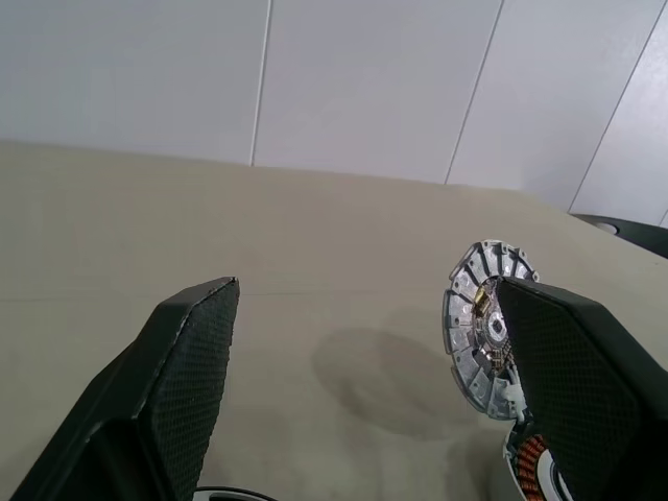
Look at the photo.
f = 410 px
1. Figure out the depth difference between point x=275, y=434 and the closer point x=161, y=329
0.134 m
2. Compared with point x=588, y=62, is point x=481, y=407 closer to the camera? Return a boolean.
true
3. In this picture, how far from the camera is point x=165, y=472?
0.062 m
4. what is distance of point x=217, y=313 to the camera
0.089 m
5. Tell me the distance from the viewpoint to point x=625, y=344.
0.067 m
